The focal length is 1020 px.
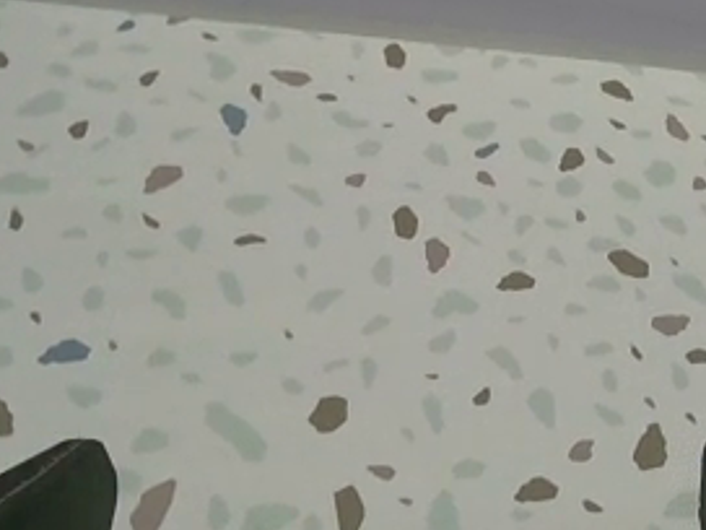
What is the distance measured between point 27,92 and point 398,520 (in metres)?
0.278

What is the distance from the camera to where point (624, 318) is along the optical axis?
1.539ft

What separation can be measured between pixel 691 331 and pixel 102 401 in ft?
0.876

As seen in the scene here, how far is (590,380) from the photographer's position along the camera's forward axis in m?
0.444

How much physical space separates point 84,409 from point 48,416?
14 millimetres

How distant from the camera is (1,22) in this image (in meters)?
0.536

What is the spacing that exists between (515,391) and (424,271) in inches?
2.86

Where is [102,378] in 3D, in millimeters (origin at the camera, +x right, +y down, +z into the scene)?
(-100, 46, 417)

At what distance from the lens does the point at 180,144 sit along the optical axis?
50.1 centimetres

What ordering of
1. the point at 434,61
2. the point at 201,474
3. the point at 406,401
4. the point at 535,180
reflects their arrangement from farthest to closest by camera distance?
the point at 434,61
the point at 535,180
the point at 406,401
the point at 201,474

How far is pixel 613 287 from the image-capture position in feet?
1.573

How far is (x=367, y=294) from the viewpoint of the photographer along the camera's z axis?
1.505ft

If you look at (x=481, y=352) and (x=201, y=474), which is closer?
(x=201, y=474)

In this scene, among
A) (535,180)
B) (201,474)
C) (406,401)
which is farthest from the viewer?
(535,180)

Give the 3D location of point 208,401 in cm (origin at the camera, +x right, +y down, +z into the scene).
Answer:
(-5.7, 5.5, 41.7)

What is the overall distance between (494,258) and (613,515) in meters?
0.136

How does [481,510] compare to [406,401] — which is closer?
[481,510]

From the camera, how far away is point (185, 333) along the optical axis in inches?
17.13

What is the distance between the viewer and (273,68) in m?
0.541

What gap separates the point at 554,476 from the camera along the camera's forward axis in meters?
0.413

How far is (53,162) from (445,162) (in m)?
0.187

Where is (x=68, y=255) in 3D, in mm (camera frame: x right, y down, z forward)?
(-122, -4, 452)
